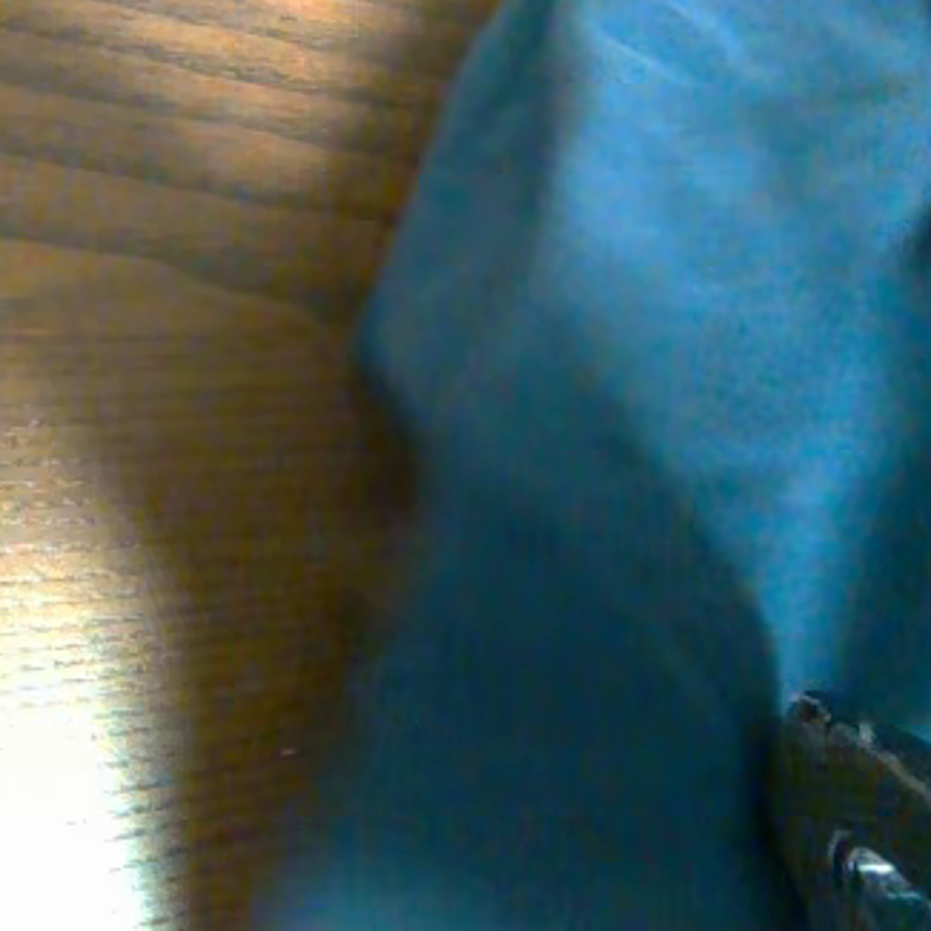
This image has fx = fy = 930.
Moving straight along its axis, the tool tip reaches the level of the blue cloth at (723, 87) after 137 millimeters.
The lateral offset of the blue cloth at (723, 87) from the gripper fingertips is 83 millimeters right.
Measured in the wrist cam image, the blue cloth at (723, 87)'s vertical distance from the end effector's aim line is 49 millimeters up.
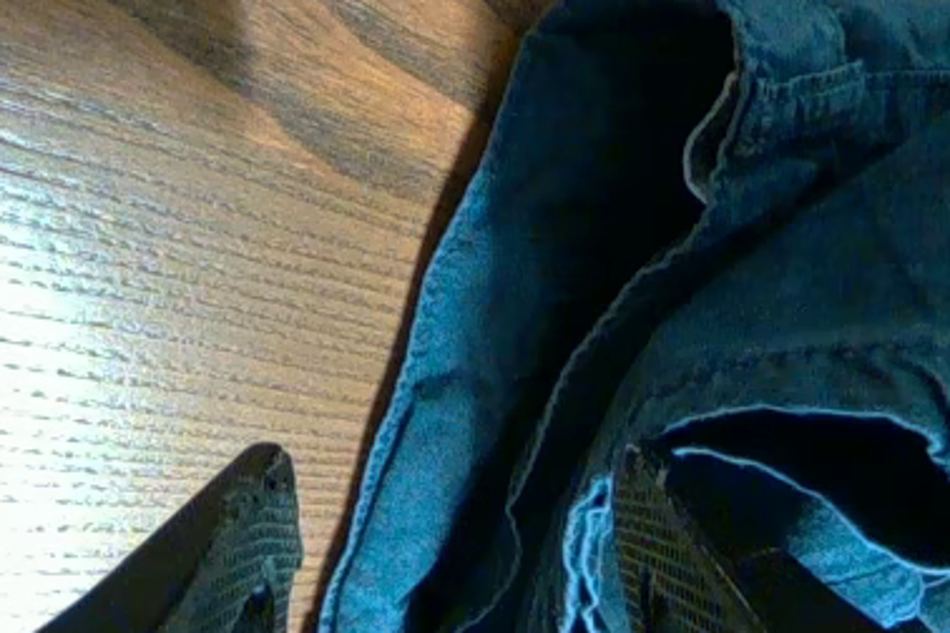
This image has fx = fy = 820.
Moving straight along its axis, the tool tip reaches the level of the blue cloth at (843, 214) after 49 millimeters.
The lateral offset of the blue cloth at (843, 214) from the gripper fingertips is 65 millimeters right.
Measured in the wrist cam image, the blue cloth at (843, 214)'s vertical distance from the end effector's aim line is 10 millimeters up.
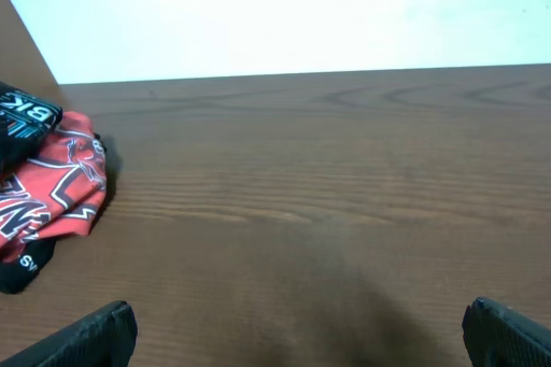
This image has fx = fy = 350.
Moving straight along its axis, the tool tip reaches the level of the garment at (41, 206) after 200 millimeters.
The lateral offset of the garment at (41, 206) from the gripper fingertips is 230 millimeters left.
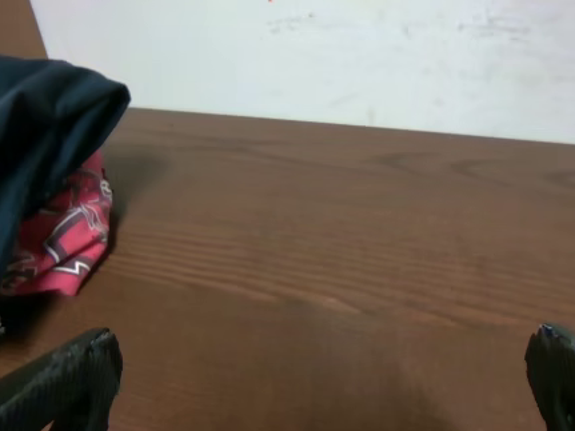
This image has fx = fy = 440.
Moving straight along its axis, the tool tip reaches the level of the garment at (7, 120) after 201 millimeters.
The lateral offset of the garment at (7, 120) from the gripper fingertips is 208 millimeters left.
